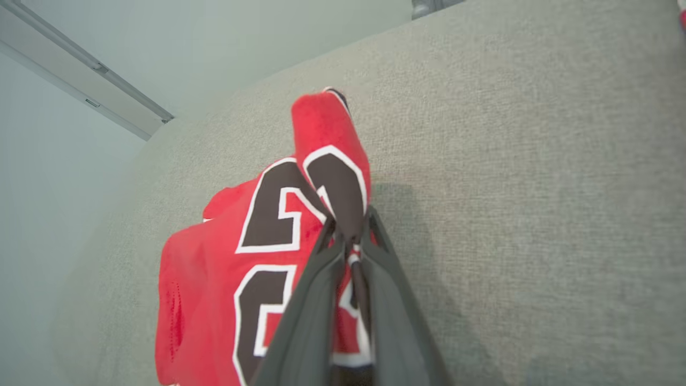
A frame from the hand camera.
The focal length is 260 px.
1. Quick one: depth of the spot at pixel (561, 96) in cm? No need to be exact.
14 centimeters.
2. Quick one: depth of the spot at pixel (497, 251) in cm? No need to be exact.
12 centimeters.
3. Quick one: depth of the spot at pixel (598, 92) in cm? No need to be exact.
14 centimeters.
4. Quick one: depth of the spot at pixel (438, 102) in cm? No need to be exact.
18 centimeters.
